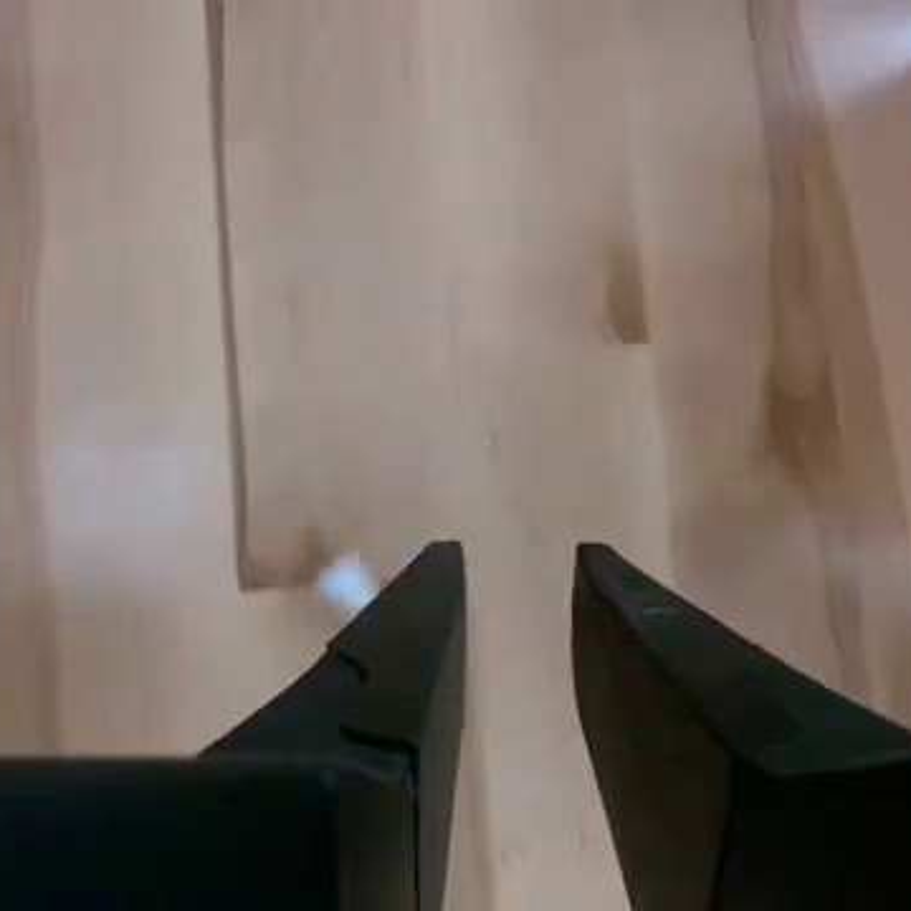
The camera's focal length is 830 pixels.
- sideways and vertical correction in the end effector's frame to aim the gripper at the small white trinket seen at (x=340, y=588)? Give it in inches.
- Go 1.3 in left and 0.9 in down.
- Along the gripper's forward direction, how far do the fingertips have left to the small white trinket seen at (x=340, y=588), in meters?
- 0.041 m forward.
